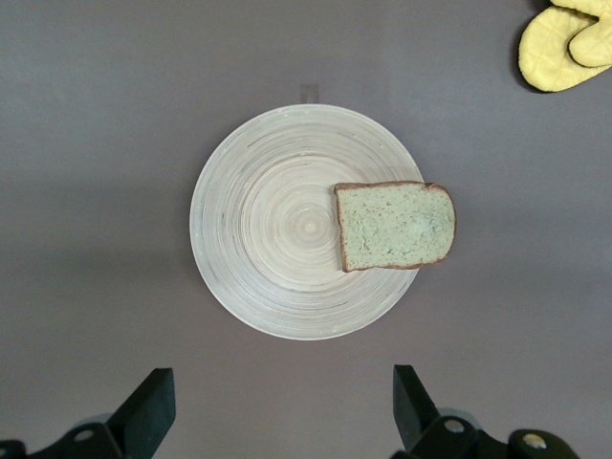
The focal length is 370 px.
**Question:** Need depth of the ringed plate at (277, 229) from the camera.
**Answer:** Approximately 0.490 meters.

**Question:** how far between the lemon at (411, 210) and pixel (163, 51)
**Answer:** The camera can't see the lemon from here.

